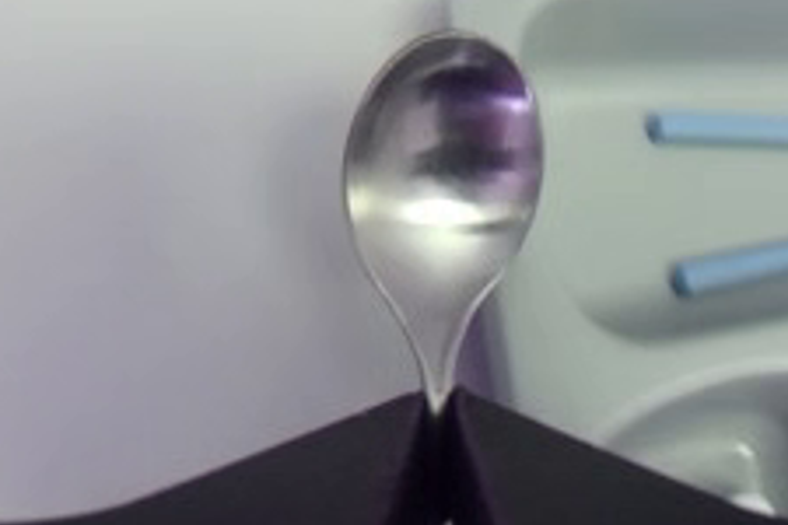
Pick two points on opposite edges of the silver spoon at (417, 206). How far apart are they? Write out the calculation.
True span ~ 2.5 cm
Edge pixels: (346, 172), (513, 253)
Span in pixels = sqrt((513 - 346)**2 + (253 - 172)**2) = 186 px
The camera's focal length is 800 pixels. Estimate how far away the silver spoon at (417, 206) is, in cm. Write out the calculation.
Depth = focal length * true span / span in pixels = 800 * 2.5 / 186 = 10.8 cm
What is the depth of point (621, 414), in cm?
12.7
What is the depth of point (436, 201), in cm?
10.6
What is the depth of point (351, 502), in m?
0.062
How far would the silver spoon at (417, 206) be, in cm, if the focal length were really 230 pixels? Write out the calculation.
Depth = focal length * true span / span in pixels = 230 * 2.5 / 186 = 3.1 cm
